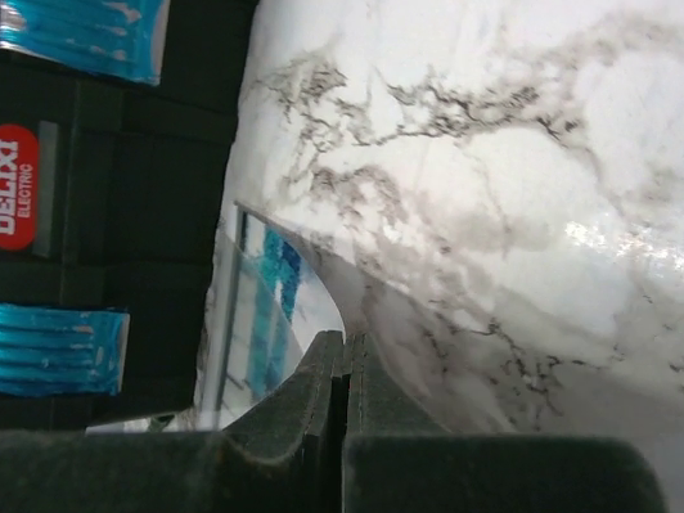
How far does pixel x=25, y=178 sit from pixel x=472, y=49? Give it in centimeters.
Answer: They're about 28.8 cm apart.
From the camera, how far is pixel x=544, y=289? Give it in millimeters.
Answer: Somewhere near 148 mm.
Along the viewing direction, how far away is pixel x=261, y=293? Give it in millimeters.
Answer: I'd estimate 332 mm.
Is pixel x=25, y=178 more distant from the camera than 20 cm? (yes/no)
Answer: yes
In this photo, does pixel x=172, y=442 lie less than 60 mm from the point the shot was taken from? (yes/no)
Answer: yes
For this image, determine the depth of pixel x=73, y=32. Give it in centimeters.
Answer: The camera is 30.2 cm from pixel x=73, y=32.
